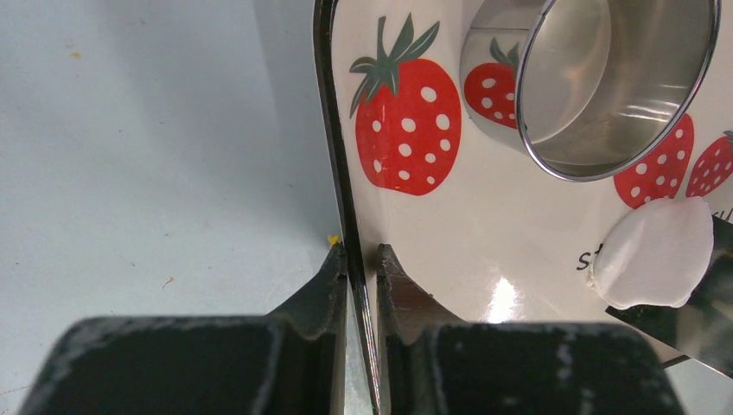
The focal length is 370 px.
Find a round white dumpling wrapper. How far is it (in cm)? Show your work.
Pixel: (650, 265)
Opposite edges: (650, 201), (653, 304)
Apparent size = sqrt((653 - 650)^2 + (304 - 201)^2) = 103 px
Actual size: about 5.6 cm
Distance = focal length * actual size / apparent size = 370 * 5.6 / 103 = 20.1 cm
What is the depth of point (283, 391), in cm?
3.2
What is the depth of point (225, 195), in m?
0.130
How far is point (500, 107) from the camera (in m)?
0.125
